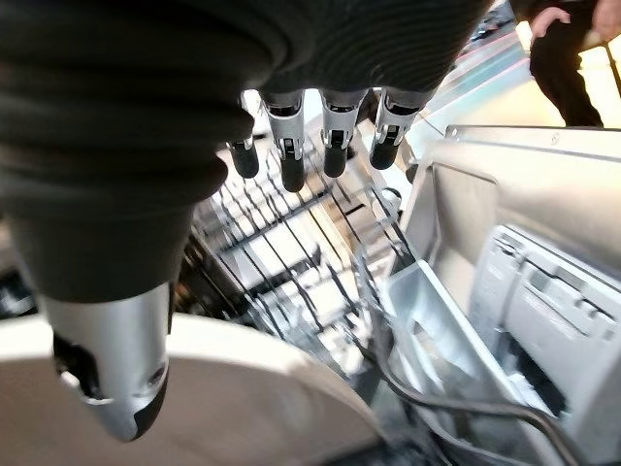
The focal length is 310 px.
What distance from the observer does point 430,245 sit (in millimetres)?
521

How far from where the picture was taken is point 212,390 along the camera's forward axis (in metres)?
0.165

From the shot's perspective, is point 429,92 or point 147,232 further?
point 429,92

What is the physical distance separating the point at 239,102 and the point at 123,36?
0.022 meters

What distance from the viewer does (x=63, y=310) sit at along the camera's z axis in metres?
0.064

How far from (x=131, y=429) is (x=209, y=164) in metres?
0.080

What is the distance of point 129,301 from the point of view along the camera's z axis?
6.6cm

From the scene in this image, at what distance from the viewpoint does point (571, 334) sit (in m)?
0.197

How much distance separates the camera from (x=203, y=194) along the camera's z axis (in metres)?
0.061

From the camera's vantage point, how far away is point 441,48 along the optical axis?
7.1 cm

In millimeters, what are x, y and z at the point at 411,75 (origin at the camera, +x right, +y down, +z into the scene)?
(30, -45, 79)

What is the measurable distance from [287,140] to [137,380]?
13.0 cm

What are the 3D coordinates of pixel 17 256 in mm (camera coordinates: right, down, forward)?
(-55, 2, 60)

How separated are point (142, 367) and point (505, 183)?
0.333m

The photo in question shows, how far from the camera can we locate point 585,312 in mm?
190

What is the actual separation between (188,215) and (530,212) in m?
0.296

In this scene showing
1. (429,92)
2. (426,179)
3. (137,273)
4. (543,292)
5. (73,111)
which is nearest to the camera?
(73,111)

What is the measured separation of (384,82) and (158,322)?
3.35 inches

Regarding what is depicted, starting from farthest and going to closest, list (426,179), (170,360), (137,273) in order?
(426,179) → (170,360) → (137,273)

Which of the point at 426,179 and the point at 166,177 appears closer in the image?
the point at 166,177

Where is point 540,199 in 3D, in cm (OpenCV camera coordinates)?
(19.9, -3.9, 24.9)

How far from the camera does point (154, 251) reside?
0.064m

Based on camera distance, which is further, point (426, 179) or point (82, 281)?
point (426, 179)
